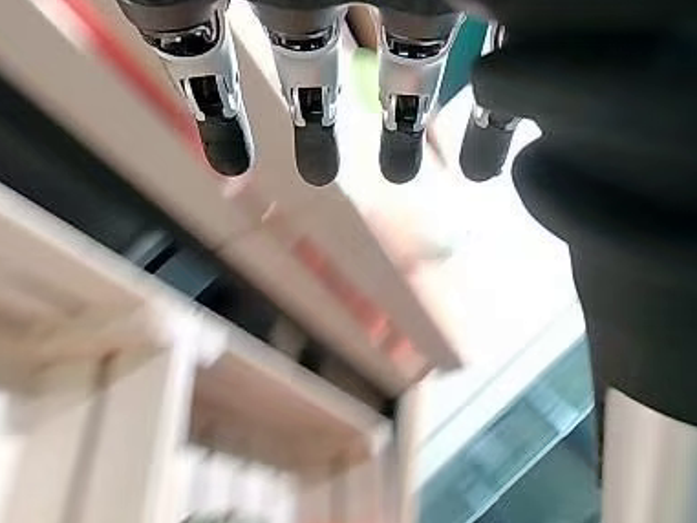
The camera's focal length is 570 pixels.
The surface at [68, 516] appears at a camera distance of 0.38 m.
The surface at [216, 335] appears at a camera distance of 0.44 m.
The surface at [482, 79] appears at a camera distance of 0.07 m.
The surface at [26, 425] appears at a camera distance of 0.42 m.
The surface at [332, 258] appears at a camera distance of 0.49 m.
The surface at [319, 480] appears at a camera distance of 0.77 m.
